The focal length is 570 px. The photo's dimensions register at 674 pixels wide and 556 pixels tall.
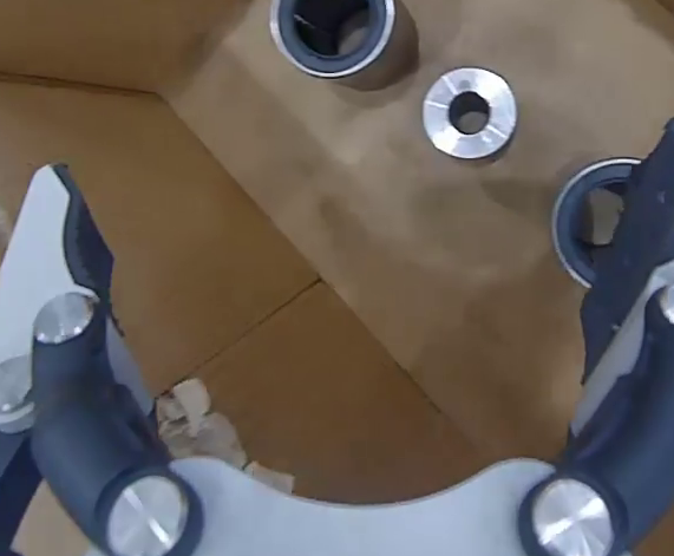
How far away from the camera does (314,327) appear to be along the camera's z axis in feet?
0.887

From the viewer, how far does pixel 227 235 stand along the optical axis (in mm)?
268

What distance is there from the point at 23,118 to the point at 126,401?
0.579 ft

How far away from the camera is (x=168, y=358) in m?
0.191

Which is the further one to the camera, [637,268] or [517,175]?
[517,175]

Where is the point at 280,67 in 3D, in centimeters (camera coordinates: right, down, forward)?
(-3.4, -11.1, 29.0)

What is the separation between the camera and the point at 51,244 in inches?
3.81

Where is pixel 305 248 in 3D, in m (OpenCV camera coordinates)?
(-0.019, -0.016, 0.309)

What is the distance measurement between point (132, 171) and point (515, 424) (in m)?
0.219

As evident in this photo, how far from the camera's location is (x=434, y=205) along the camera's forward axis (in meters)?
0.283

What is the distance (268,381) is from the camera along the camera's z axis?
221mm

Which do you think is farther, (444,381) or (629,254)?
(444,381)

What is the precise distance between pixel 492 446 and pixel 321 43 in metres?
0.217

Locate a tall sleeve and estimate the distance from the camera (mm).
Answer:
(374, 57), 207 mm

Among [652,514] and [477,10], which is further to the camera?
[477,10]

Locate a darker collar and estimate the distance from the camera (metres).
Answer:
[562, 229], 0.205 metres

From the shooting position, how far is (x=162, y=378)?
18.4cm

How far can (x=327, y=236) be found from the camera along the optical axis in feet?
0.998

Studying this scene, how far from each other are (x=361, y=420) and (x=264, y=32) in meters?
0.198

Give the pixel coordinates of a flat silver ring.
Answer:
(498, 120)
